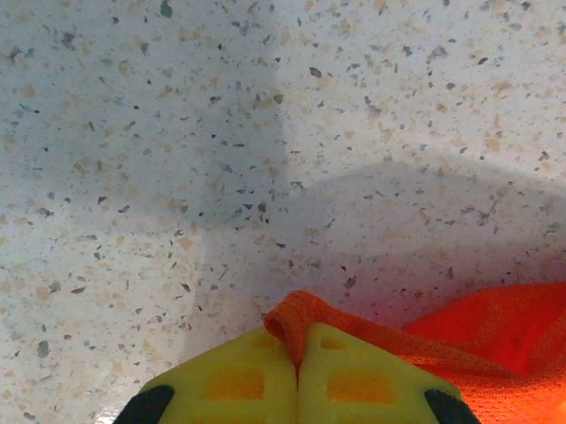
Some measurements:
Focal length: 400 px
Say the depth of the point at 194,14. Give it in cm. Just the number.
10.8
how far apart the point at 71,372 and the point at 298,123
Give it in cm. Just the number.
10.2
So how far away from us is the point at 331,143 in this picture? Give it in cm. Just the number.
11.7
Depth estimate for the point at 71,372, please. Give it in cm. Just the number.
12.2
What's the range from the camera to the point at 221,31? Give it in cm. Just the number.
10.9
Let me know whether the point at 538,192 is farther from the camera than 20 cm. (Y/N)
N
